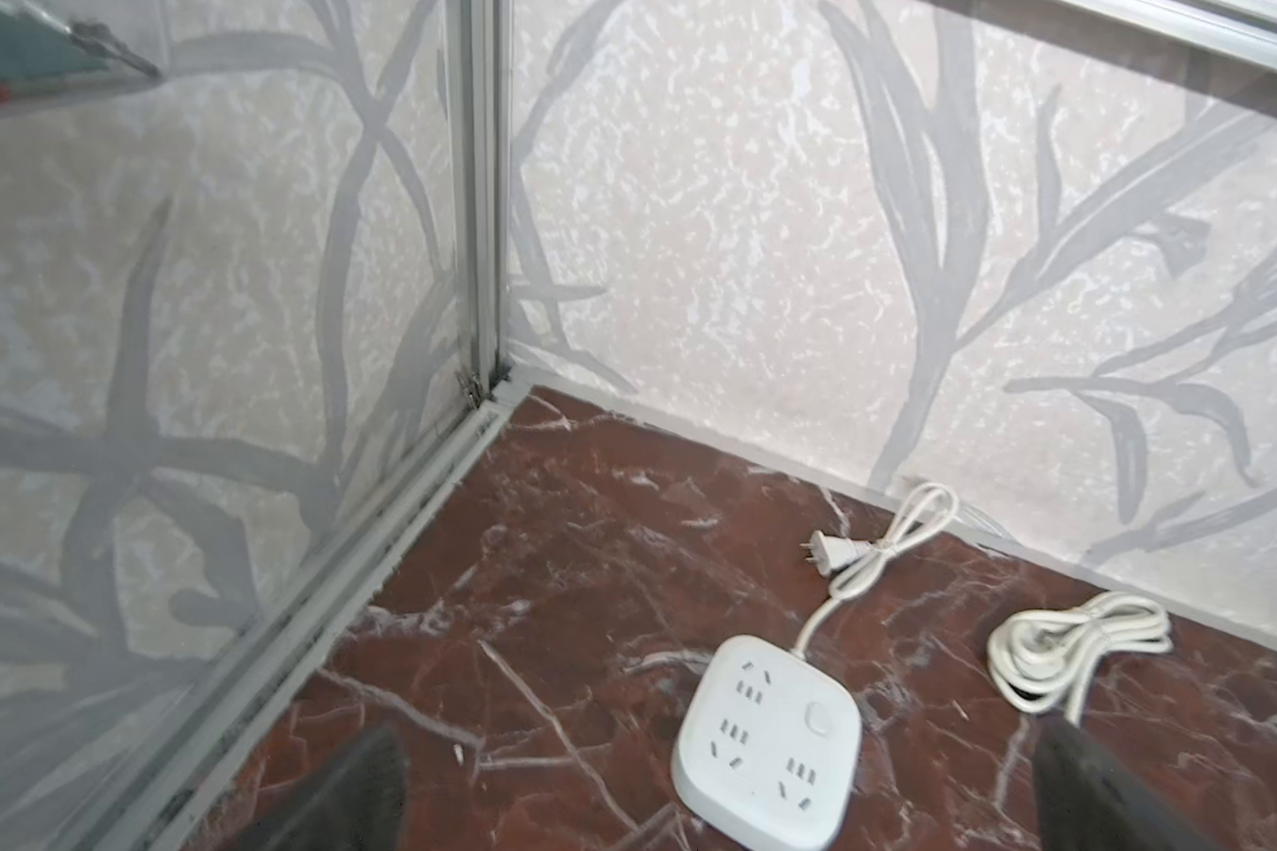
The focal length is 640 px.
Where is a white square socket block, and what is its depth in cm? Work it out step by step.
Location: (768, 739)
Endpoints: (688, 710), (849, 791)
Size in pixels = √((849 - 688)² + (791 - 710)²) = 180 px
True size ≈ 9.9 cm
Depth = focal length × true size / size in pixels = 640 × 9.9 / 180 = 35.2 cm
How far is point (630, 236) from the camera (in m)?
0.529
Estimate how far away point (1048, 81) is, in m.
0.403
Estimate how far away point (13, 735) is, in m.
0.299
